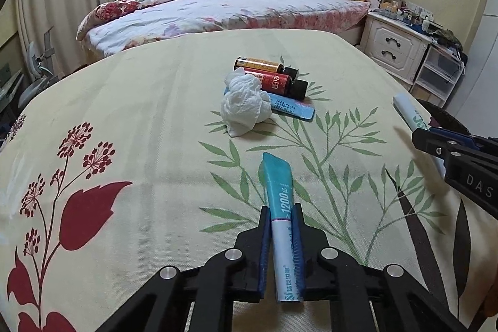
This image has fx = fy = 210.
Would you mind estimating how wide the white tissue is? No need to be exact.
The real-world width of the white tissue is close to 0.04 m.
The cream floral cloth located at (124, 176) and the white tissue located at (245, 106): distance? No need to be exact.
Straight-line distance, the cream floral cloth located at (124, 176) to the white tissue located at (245, 106): 0.11 m.
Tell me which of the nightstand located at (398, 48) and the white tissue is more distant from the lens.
Of the two, the nightstand located at (398, 48) and the white tissue, the farther is the nightstand.
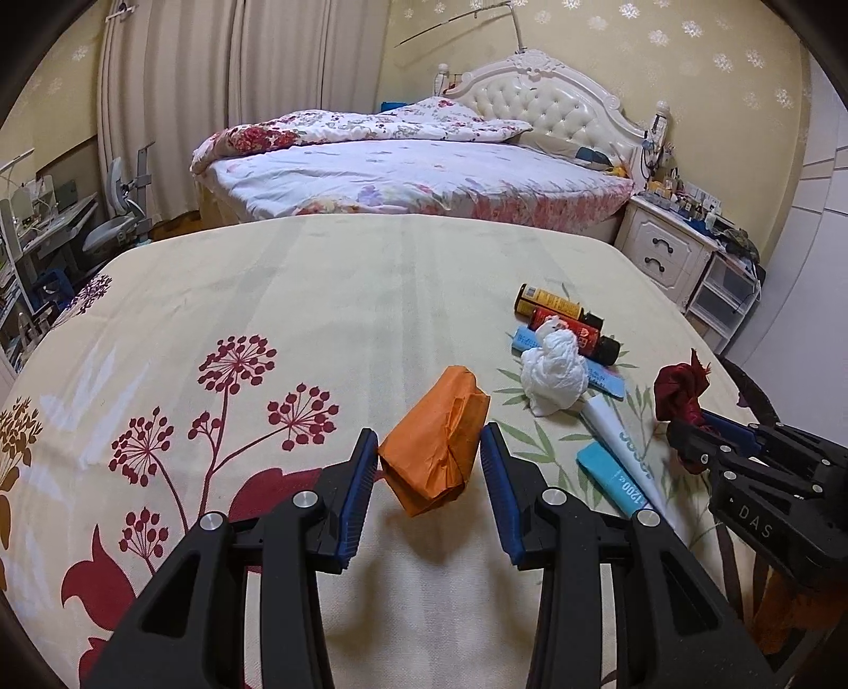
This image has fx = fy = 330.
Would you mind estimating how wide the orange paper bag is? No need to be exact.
The real-world width of the orange paper bag is close to 0.03 m.
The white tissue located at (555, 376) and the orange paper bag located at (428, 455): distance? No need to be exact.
Straight-line distance, the white tissue located at (555, 376) to the orange paper bag located at (428, 455): 0.10 m.
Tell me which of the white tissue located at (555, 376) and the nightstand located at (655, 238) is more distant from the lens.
Of the two, the white tissue located at (555, 376) and the nightstand located at (655, 238), the farther is the nightstand.
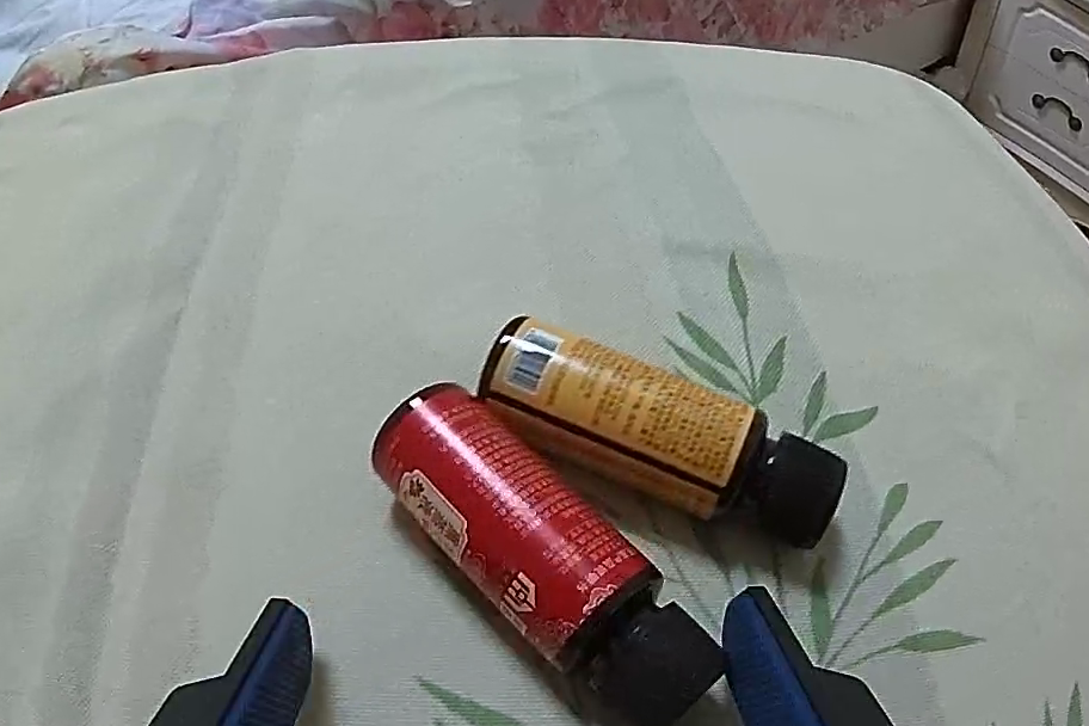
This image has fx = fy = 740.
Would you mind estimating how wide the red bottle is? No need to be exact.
The real-world width of the red bottle is close to 0.02 m.
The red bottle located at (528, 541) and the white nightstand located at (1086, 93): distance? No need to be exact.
Straight-line distance, the red bottle located at (528, 541) to the white nightstand located at (1086, 93): 1.63 m.
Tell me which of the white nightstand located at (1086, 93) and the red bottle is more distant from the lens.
Of the two, the white nightstand located at (1086, 93) and the red bottle, the farther is the white nightstand.
